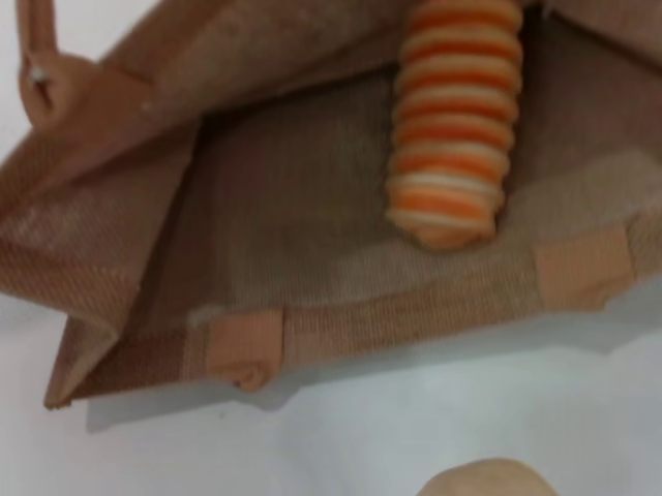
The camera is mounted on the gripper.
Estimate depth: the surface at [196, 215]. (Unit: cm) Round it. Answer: About 36 cm.
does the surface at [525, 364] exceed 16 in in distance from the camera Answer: Nope
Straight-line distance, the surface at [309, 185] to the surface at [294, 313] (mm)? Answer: Close to 81 mm.
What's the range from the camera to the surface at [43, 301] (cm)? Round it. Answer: Its depth is about 25 cm.
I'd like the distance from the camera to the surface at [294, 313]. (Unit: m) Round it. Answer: Around 0.31 m.
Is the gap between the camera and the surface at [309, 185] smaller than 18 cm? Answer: Nope
